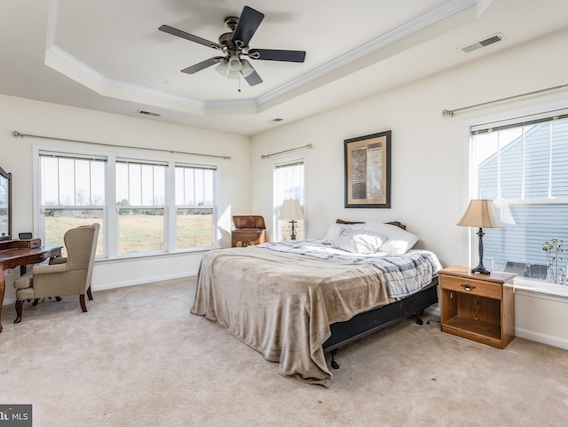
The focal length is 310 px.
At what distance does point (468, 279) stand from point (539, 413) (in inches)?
45.0

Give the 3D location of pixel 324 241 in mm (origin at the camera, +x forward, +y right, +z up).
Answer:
(4190, 552, -376)

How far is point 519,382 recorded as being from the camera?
2117 millimetres

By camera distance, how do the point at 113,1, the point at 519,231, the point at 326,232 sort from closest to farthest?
the point at 113,1 < the point at 519,231 < the point at 326,232

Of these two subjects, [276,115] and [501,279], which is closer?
[501,279]

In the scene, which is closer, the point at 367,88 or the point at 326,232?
the point at 367,88

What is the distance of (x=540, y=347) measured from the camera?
265cm

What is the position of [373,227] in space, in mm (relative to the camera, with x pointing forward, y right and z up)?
(3798, 1097, -170)

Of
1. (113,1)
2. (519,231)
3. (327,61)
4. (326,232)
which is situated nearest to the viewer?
(113,1)

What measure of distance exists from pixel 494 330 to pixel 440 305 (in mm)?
458

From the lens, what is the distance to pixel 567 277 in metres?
2.70

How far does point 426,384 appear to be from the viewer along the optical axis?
2.10 meters

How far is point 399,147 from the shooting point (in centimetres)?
384

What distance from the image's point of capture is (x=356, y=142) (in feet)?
14.0

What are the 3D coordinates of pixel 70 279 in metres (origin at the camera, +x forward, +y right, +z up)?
(3.51, -2.42, -0.75)

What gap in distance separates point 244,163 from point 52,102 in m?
3.17

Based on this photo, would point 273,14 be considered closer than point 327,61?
Yes

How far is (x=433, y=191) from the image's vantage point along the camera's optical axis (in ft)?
11.5

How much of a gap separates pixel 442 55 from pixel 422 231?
1.84 meters

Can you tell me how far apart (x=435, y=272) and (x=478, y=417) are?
1.61 metres

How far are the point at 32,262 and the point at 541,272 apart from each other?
5125mm

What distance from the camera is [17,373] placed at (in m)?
2.25

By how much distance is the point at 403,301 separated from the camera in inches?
115
